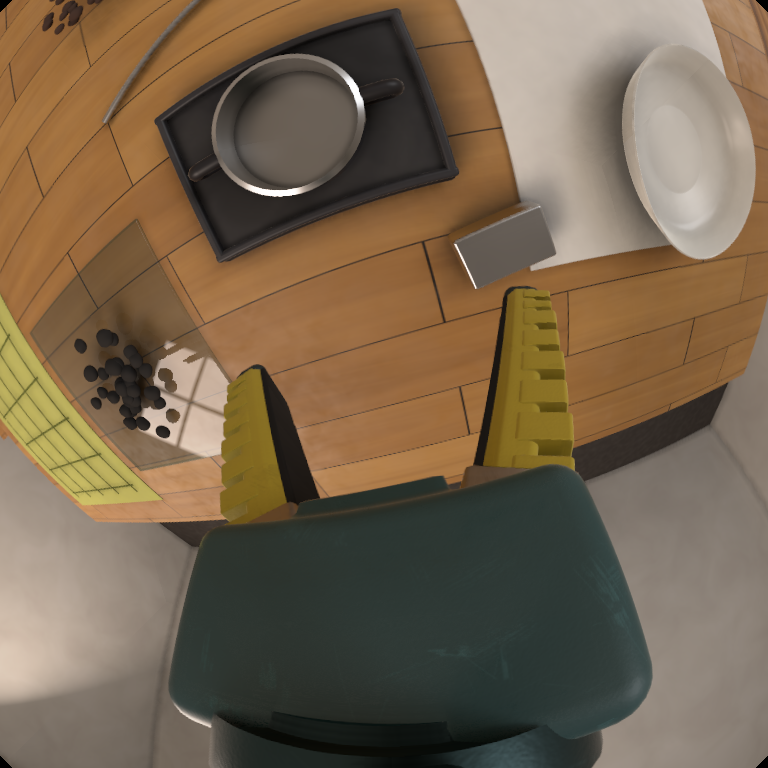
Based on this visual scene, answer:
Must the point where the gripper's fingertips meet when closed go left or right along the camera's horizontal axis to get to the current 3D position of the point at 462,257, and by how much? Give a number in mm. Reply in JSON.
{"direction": "right", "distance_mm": 59}

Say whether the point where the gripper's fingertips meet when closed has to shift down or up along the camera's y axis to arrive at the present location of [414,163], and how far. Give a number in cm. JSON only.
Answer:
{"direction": "up", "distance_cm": 14.3}

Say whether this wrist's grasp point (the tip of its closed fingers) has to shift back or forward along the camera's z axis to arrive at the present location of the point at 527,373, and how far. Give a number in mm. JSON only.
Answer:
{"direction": "back", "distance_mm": 60}

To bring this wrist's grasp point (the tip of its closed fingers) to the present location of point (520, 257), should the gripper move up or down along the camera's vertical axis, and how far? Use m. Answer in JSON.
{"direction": "up", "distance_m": 0.085}

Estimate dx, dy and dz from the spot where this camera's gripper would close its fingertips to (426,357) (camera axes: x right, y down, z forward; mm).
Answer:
(41, -12, 176)

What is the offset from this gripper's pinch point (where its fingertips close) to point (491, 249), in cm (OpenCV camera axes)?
(8.1, -8.9, 8.2)

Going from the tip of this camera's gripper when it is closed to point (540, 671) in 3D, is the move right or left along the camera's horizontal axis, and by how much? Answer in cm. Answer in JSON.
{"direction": "right", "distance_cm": 1.8}

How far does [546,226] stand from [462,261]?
0.245ft

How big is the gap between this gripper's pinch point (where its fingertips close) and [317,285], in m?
0.16

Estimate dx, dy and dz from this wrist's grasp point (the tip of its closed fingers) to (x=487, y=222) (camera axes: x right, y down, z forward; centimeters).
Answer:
(7.8, -11.0, 7.7)

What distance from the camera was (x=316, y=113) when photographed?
16.2 cm

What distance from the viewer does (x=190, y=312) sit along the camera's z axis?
274mm

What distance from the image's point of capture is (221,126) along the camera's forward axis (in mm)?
145

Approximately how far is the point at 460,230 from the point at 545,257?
0.237ft

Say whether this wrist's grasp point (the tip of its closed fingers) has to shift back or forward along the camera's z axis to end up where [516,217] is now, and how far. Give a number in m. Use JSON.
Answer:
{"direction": "forward", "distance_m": 0.065}

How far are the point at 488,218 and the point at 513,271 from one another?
0.05m

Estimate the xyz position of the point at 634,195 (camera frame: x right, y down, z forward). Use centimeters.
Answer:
(23.7, -17.8, 20.2)

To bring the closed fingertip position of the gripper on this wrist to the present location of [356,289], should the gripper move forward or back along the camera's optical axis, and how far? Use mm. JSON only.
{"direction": "forward", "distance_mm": 131}

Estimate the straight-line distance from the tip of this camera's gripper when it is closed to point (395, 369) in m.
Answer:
0.18

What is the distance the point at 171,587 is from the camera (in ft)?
6.36
